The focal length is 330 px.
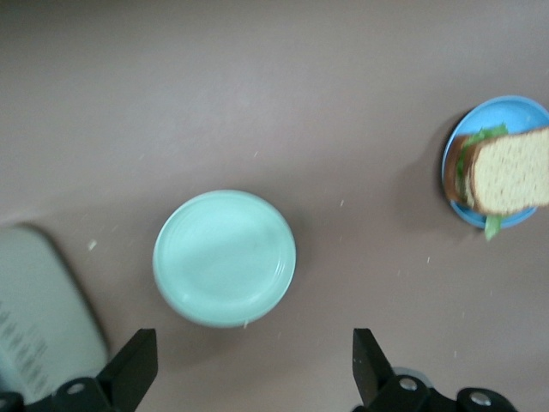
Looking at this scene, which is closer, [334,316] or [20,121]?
[20,121]

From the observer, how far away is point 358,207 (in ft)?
1.680

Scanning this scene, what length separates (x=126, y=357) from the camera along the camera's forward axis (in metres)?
0.123

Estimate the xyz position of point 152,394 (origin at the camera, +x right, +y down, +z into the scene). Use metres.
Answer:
(-0.199, 0.293, 0.524)

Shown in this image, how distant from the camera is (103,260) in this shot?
1.557 feet

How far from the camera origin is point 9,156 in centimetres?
43.3

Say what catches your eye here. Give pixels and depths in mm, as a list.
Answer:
- blue plate [515, 107]: 502 mm
- sandwich [515, 172]: 454 mm

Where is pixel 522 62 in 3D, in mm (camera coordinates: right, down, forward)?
(374, -225, 503)

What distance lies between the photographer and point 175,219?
45.6 cm

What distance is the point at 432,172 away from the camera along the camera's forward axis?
0.518 metres

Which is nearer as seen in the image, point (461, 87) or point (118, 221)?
point (118, 221)

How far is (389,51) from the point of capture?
0.474m

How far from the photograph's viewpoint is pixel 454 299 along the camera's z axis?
1.859ft

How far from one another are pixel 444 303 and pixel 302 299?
0.250 m

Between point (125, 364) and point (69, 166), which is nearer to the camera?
point (125, 364)

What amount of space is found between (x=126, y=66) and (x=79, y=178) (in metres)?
0.164

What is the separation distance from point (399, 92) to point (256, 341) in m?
0.441

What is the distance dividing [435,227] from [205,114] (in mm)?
397
